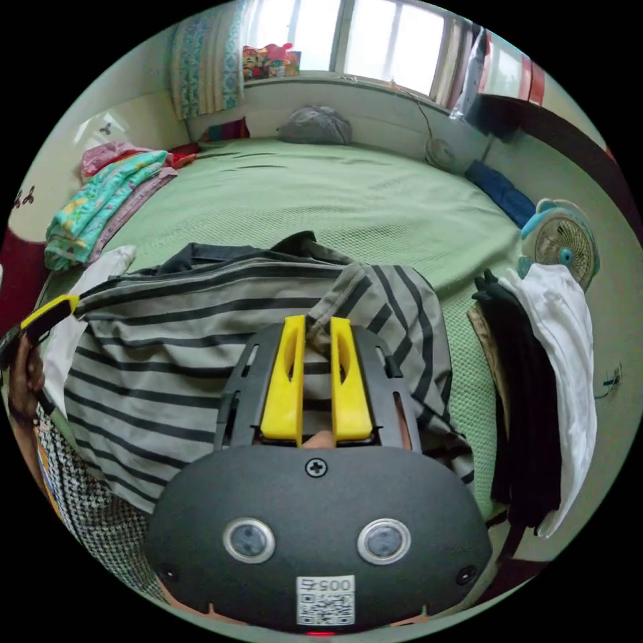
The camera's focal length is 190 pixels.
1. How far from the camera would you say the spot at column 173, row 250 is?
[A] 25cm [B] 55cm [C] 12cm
A
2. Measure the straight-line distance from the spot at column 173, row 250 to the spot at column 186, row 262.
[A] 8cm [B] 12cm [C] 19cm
A
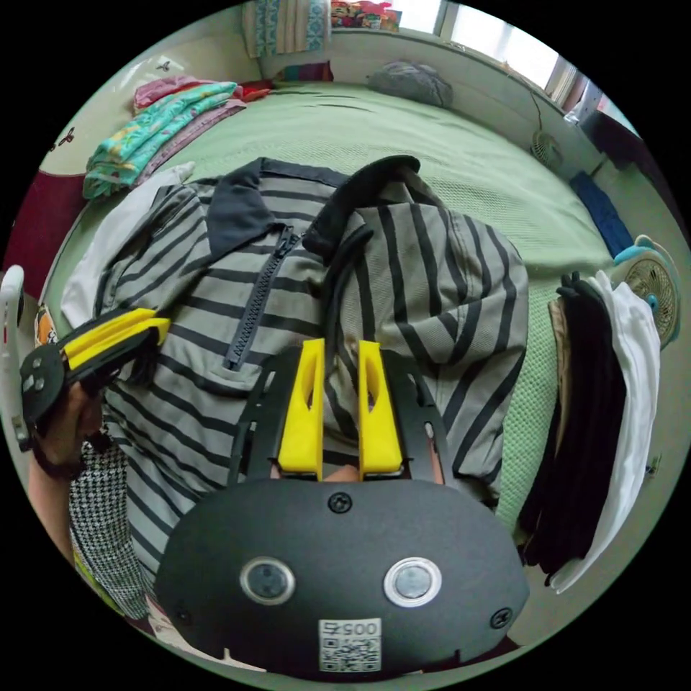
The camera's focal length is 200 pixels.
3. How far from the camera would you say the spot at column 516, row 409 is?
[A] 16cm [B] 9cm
A
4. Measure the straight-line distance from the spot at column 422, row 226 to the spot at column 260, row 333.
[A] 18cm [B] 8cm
A
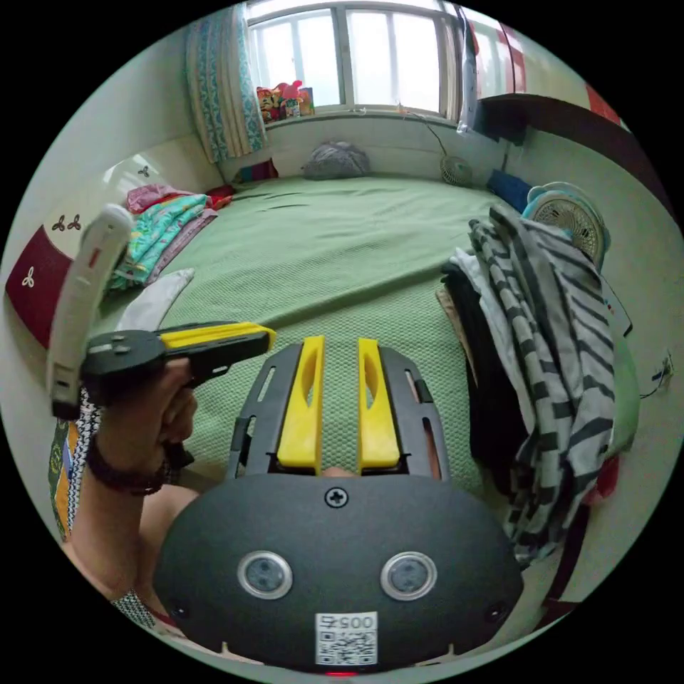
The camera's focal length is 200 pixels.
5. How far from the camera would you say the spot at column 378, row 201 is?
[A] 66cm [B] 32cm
A
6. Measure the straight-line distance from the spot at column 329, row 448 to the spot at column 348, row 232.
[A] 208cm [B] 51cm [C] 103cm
B
